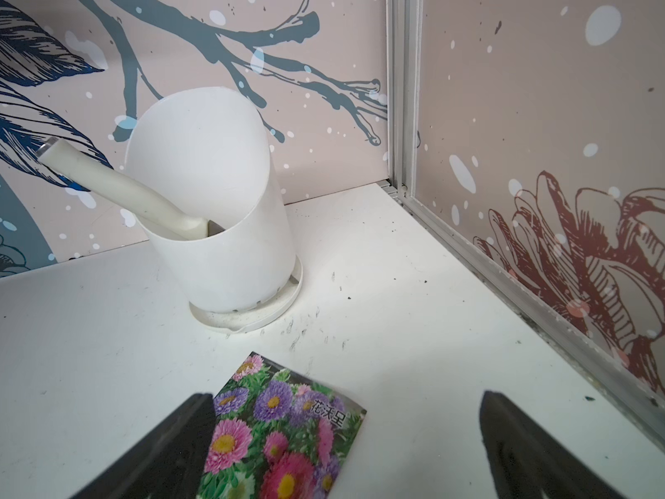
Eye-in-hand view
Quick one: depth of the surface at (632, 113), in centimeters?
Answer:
Somewhere near 20.7 centimeters.
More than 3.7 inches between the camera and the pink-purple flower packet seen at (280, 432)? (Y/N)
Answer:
Y
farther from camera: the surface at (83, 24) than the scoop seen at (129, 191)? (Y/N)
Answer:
Y
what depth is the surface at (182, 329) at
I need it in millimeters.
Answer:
About 284 millimeters from the camera.
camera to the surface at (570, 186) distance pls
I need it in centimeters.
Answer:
About 26.1 centimeters from the camera.
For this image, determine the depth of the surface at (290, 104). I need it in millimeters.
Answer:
459 millimeters from the camera.
